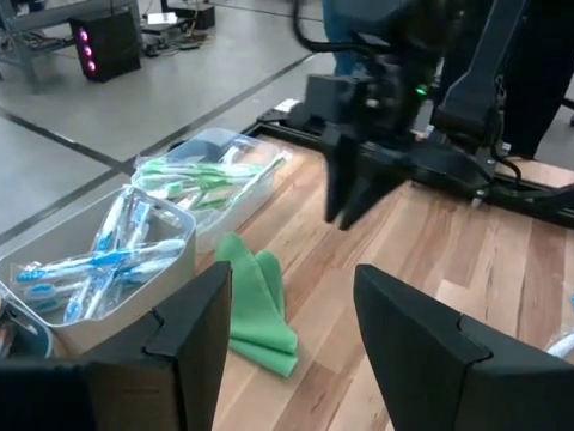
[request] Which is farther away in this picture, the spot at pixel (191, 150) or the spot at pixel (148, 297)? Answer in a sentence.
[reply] Comparing how far the spot at pixel (191, 150) and the spot at pixel (148, 297) are from the camera, the farther is the spot at pixel (191, 150).
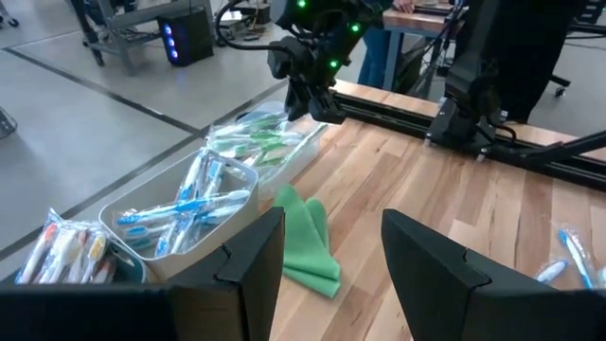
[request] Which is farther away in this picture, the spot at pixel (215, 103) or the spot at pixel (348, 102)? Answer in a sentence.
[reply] Comparing how far the spot at pixel (215, 103) and the spot at pixel (348, 102) are from the camera, the farther is the spot at pixel (215, 103).
